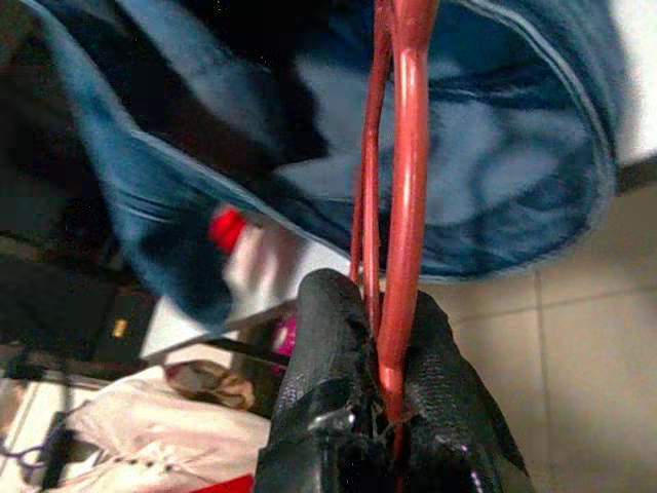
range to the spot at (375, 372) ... 63 mm
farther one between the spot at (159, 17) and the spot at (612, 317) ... The spot at (612, 317)
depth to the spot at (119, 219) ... 227 mm
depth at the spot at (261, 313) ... 333 mm
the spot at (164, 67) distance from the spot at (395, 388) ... 191 mm
